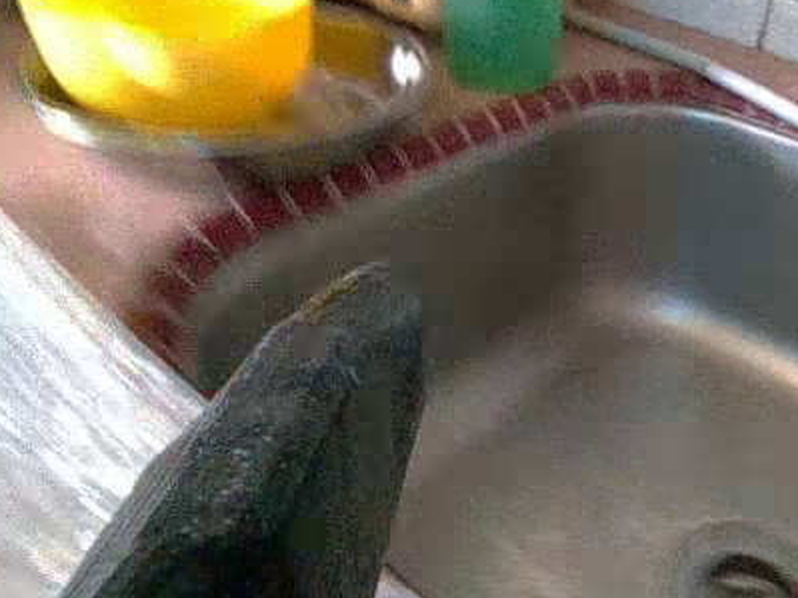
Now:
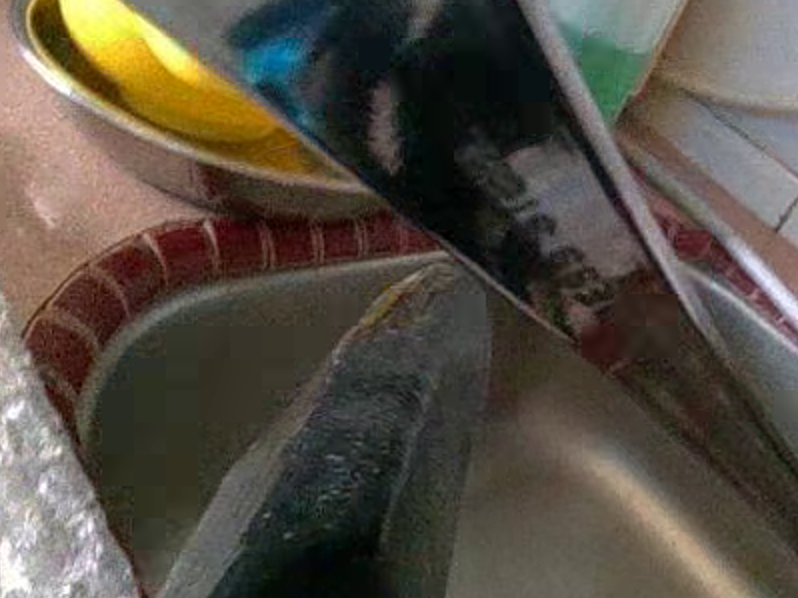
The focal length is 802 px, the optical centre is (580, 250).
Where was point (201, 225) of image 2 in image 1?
[229, 206]
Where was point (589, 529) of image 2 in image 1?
[677, 371]
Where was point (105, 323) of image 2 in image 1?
[183, 303]
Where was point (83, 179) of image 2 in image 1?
[122, 202]
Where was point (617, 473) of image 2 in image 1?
[686, 315]
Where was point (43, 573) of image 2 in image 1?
hidden
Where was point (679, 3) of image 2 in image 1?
out of view
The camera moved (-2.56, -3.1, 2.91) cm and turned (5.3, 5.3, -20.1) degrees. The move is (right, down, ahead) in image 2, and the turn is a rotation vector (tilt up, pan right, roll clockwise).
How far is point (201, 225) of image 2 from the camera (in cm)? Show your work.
Same point in image 1: (229, 206)
Lens distortion: small
Without the rotation = (229, 206) rotated by (-5.3, -5.3, 20.1) degrees = (167, 143)
Parallax in y = 143 − 225 = -82 px
Pixels from centre = 143 − 250 = -107 px
Depth = (focal length × move down − pixels from centre × move ahead) ÷ parallax = (802 × (-3.1) − (-107) × 2.91) ÷ (-82) = (-2486.2 − (-311.37)) ÷ (-82) = -2174.83 ÷ (-82) = 26.5 cm
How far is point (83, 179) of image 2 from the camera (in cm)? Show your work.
Same point in image 1: (122, 202)
Lens distortion: small
Without the rotation = (122, 202) rotated by (-5.3, -5.3, 20.1) degrees = (60, 99)
Parallax in y = 99 − 179 = -80 px
Pixels from centre = 99 − 250 = -151 px
Depth = (focal length × move down − pixels from centre × move ahead) ÷ parallax = (802 × (-3.1) − (-151) × 2.91) ÷ (-80) = (-2486.2 − (-439.41)) ÷ (-80) = -2046.79 ÷ (-80) = 25.6 cm
